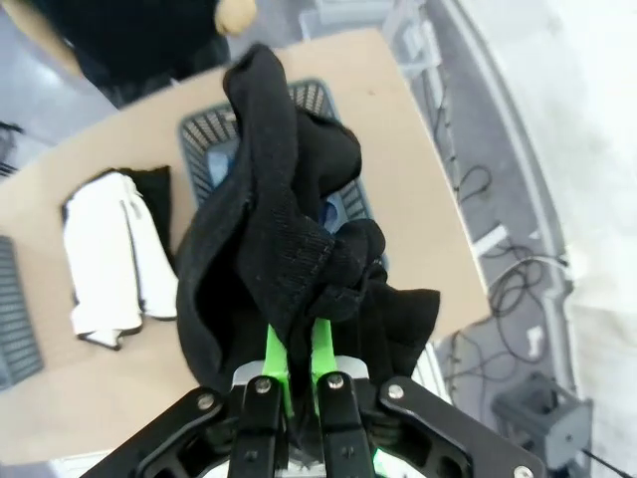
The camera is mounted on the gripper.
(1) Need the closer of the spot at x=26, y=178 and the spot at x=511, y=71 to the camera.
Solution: the spot at x=26, y=178
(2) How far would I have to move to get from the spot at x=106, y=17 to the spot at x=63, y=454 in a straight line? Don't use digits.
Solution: three feet
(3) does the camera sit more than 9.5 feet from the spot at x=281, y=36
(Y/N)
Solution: N
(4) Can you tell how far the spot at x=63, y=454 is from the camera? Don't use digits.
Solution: two feet
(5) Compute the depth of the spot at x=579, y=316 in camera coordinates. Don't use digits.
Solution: five feet
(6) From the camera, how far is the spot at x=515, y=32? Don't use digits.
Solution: four feet
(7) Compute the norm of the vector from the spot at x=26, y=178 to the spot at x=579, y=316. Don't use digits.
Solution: seven feet
